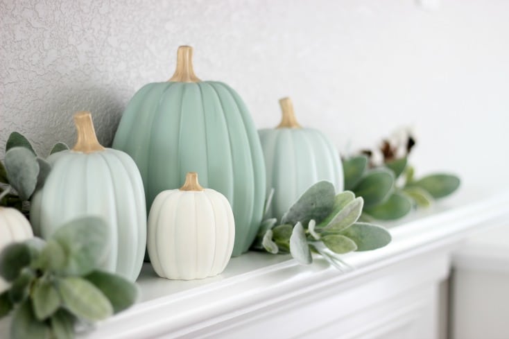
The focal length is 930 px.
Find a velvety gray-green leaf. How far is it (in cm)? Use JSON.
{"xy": [82, 244], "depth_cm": 74.1}
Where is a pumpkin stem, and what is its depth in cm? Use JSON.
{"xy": [86, 134], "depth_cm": 85.9}
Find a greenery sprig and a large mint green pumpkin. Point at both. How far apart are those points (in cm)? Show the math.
Greenery sprig: at (322, 227), depth ≈ 97.7 cm
Large mint green pumpkin: at (196, 142), depth ≈ 93.4 cm
Gap in the image plane ≈ 15.6 cm
Depth gap = 97.7 - 93.4 = 4.3 cm
Distance = sqrt(gap in the image plane^2 + depth gap^2) = sqrt(15.6^2 + 4.3^2) = 16.2 cm
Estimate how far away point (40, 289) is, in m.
0.740
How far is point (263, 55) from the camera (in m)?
1.225
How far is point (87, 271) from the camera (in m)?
0.746
